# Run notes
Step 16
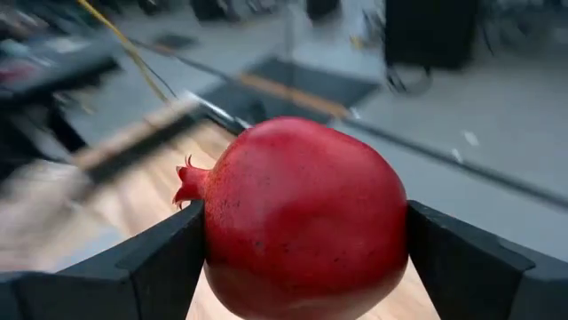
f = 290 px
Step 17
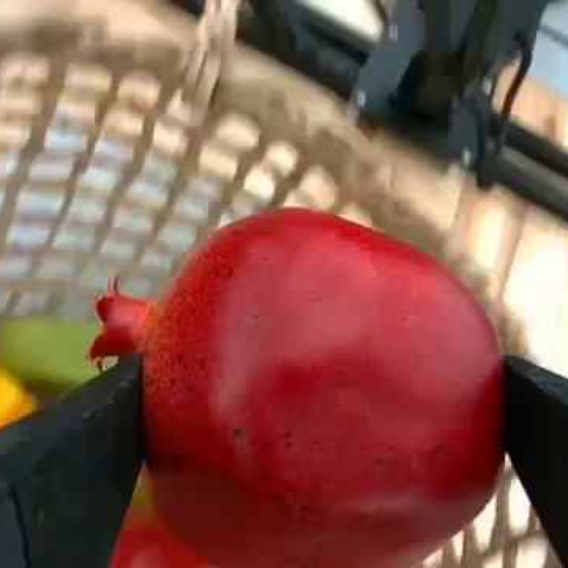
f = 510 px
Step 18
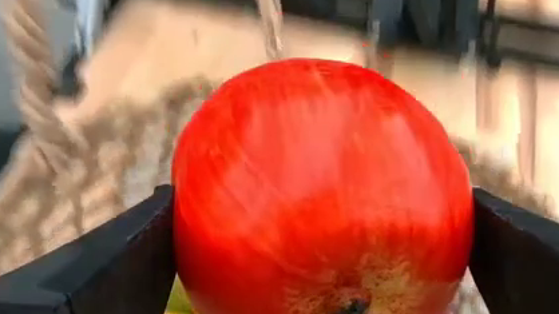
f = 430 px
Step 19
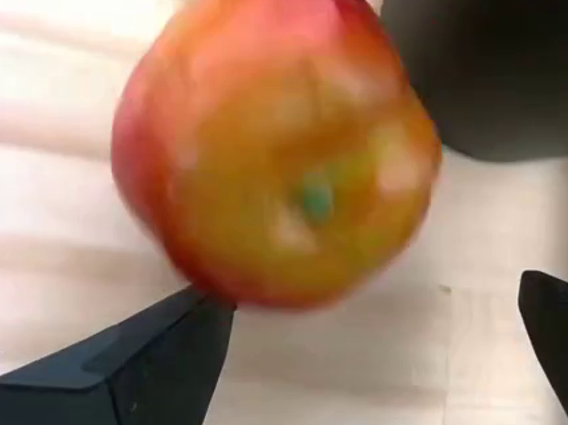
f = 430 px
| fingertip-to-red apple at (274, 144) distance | 5 centimetres. |
